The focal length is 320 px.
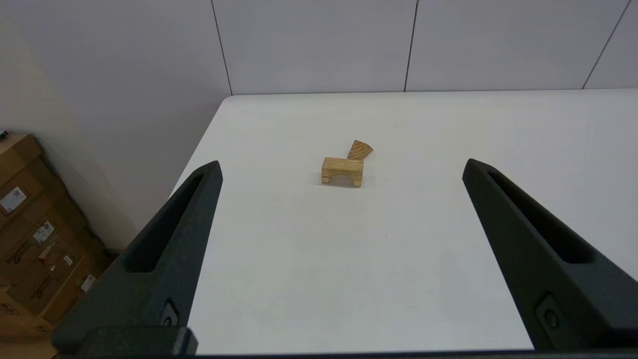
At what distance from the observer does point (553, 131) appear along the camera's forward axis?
597mm

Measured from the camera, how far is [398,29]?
64.1cm

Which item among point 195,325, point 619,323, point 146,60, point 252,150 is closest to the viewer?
point 619,323

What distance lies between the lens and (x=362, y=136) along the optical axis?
0.59m

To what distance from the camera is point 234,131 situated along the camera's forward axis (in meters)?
0.61

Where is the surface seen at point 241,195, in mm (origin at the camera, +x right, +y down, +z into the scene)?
(-122, 17, 478)

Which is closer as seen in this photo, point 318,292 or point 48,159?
point 318,292

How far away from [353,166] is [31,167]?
3.180 ft

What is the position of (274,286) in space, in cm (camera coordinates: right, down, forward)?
(-5.5, 11.5, 36.2)

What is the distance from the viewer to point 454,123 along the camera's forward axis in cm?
62.1

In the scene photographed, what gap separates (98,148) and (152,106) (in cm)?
22.4

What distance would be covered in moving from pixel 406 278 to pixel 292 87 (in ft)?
1.67

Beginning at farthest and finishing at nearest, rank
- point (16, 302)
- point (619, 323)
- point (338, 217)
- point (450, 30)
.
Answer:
point (16, 302), point (450, 30), point (338, 217), point (619, 323)

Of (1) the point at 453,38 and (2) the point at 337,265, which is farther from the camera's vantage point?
(1) the point at 453,38

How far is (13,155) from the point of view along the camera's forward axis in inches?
33.51

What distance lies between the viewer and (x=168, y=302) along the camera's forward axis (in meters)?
0.07

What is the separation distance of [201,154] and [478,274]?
1.514 feet

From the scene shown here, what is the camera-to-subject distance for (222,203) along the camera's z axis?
0.47m

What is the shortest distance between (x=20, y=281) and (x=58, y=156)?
36.2 centimetres

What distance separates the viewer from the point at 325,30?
64.4cm

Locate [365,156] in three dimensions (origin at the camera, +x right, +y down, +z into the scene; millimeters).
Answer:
(69, -47, 541)

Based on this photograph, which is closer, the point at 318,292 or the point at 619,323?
the point at 619,323

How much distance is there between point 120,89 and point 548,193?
2.850ft
